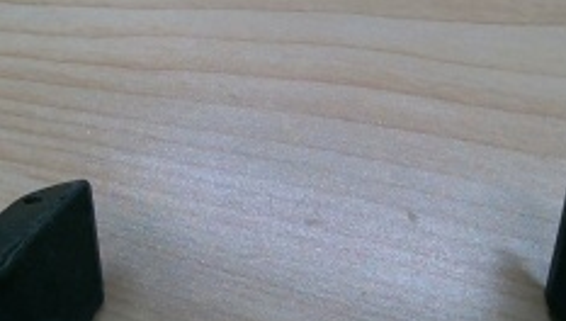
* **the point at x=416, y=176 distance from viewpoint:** 11.1 cm
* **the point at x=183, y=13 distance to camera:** 13.3 cm
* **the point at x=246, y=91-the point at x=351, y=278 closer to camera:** the point at x=351, y=278
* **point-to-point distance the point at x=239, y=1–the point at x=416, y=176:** 6.3 cm
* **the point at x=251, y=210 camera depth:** 10.7 cm
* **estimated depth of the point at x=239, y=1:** 13.5 cm
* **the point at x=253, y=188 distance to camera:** 11.0 cm
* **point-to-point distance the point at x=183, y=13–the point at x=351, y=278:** 7.7 cm
